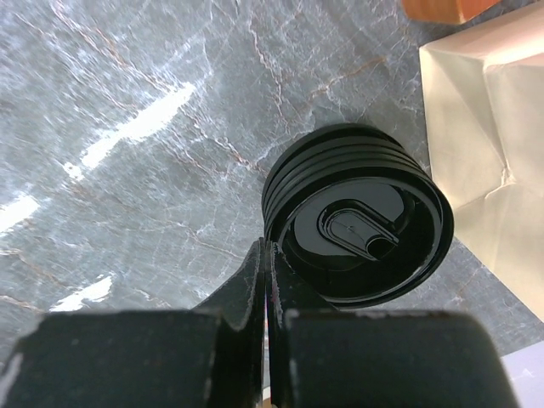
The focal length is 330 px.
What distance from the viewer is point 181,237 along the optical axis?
221 millimetres

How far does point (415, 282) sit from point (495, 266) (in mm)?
51

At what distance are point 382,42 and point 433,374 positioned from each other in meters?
0.177

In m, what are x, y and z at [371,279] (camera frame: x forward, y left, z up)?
(0.176, -0.053, -0.039)

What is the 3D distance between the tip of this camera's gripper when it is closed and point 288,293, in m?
0.060

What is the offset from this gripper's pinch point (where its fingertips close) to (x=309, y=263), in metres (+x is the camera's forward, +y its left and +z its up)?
(0.031, -0.023, -0.011)

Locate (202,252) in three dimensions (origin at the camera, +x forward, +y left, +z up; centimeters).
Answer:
(22.9, 4.7, -3.2)

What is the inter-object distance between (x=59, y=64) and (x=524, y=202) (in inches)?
8.97

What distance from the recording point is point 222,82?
17.3cm

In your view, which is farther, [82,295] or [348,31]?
[82,295]

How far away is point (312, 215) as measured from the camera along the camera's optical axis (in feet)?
0.560

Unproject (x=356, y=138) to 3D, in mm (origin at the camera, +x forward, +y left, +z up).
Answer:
(155, -40, 31)

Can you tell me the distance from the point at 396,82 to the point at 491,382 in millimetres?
181

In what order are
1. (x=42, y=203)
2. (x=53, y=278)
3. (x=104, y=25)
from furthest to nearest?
(x=53, y=278) > (x=42, y=203) > (x=104, y=25)

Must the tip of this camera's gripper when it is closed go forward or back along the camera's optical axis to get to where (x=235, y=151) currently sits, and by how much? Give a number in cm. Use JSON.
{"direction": "forward", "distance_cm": 4.5}

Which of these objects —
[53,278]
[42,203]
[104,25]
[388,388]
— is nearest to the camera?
[388,388]

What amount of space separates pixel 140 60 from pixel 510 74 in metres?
0.159

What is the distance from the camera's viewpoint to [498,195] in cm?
16.5

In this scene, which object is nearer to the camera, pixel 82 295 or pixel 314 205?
pixel 314 205

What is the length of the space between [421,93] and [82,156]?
0.637 feet

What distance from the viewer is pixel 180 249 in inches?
8.91

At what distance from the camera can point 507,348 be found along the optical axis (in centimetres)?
33.5

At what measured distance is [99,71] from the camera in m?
0.164

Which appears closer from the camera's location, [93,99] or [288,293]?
[288,293]

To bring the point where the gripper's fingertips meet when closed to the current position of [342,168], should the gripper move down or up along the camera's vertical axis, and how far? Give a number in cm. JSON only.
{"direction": "up", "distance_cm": 3.6}

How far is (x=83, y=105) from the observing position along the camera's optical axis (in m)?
0.172

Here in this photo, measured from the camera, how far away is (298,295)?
8.8 centimetres
